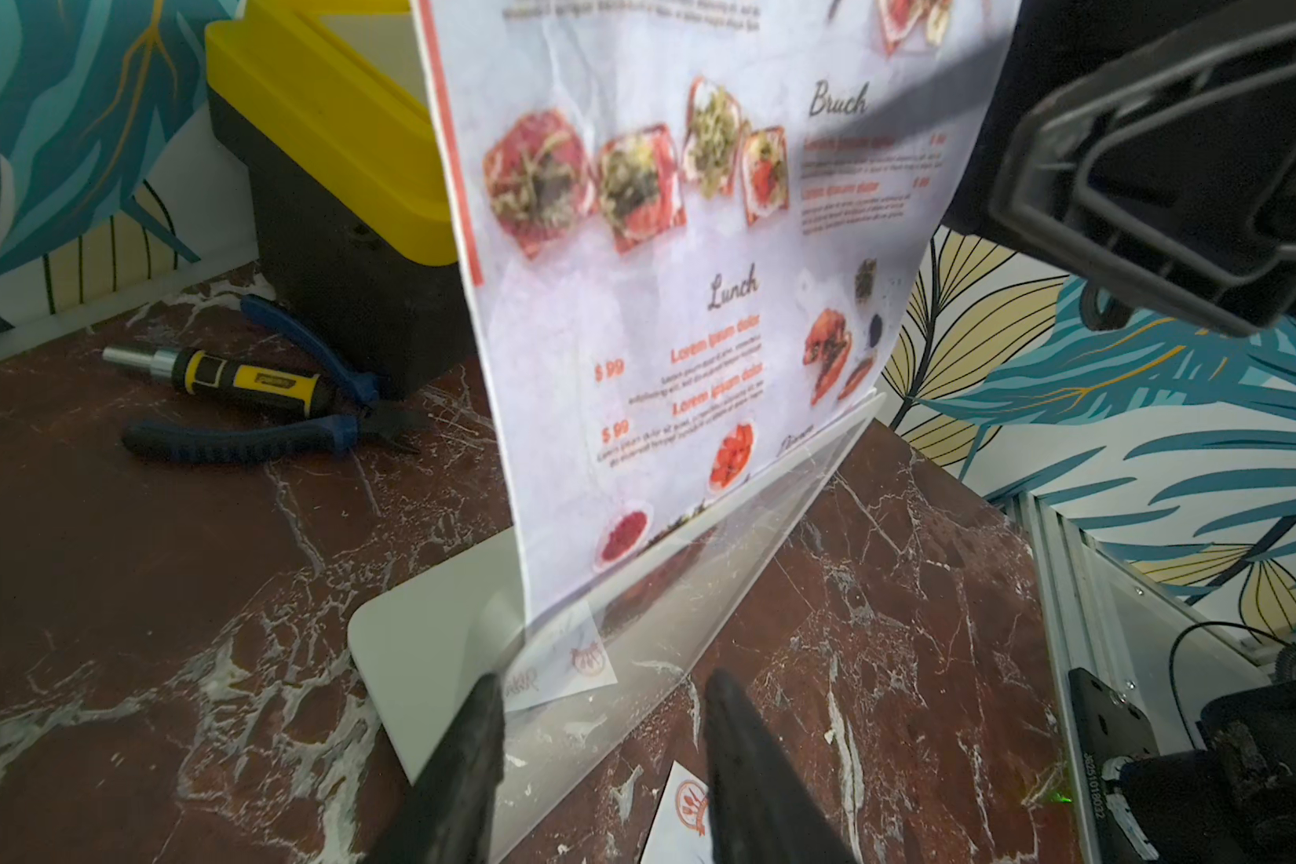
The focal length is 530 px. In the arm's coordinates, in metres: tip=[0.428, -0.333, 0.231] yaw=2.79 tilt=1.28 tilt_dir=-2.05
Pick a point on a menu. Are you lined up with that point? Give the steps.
Menu: at (695, 221)
Going straight down, the gripper lands at: (425, 845)
Error right in the image ~ -0.004 m
Error up in the image ~ 0.060 m
Image right, in the arm's axes = (cos(yaw), sin(yaw)) = (cos(2.79), sin(2.79)) = (-0.939, 0.344)
Image up, in the arm's axes = (-sin(yaw), cos(yaw)) = (-0.344, -0.939)
Move = error right * image right + error up * image up = -0.004 * (-0.939, 0.344) + 0.060 * (-0.344, -0.939) = (-0.017, -0.058) m
New position = tip + move = (0.428, -0.333) + (-0.017, -0.058) = (0.411, -0.391) m
Length of the move = sqrt((-0.017)**2 + (-0.058)**2) = 0.060 m
Lined up (within 0.02 m)? 0.060 >= 0.02, so no
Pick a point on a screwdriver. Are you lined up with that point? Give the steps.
Screwdriver: at (220, 378)
Going straight down, the gripper lands at: (425, 845)
Error right in the image ~ -0.165 m
Error up in the image ~ 0.189 m
Image right, in the arm's axes = (cos(yaw), sin(yaw)) = (cos(2.79), sin(2.79)) = (-0.939, 0.344)
Image up, in the arm's axes = (-sin(yaw), cos(yaw)) = (-0.344, -0.939)
Move = error right * image right + error up * image up = -0.165 * (-0.939, 0.344) + 0.189 * (-0.344, -0.939) = (0.090, -0.234) m
New position = tip + move = (0.428, -0.333) + (0.090, -0.234) = (0.518, -0.567) m
Length of the move = sqrt(0.090**2 + (-0.234)**2) = 0.251 m
Lined up (within 0.02 m)? 0.251 >= 0.02, so no
